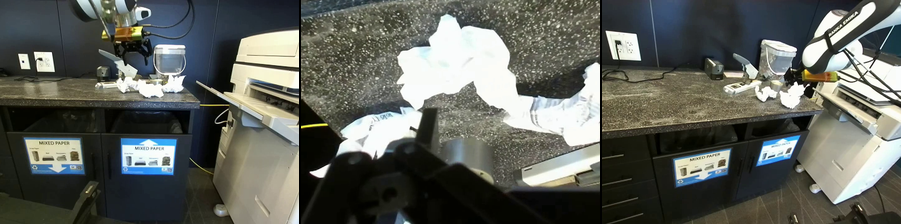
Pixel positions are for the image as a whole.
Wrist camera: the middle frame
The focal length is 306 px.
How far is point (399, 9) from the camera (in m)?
0.293
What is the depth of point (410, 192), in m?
0.115
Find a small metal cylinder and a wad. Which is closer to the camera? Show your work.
Small metal cylinder: at (468, 156), depth ≈ 44.0 cm
Wad: at (453, 62), depth ≈ 31.7 cm
Comparison: 31.7 < 44.0
Closer to the camera: wad
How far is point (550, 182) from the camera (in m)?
0.465
